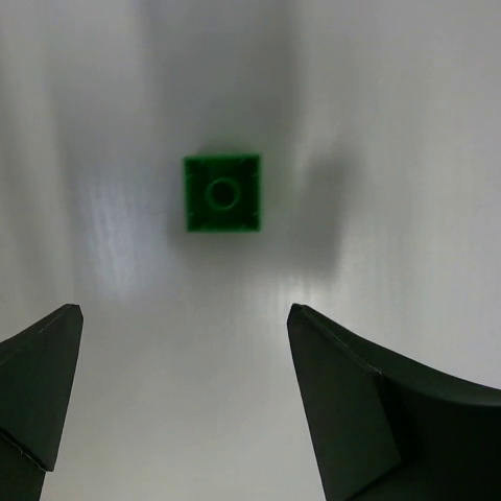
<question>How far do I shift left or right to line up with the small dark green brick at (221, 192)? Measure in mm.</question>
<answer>right 16 mm</answer>
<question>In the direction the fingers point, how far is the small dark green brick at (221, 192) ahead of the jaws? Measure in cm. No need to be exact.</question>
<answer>5 cm</answer>
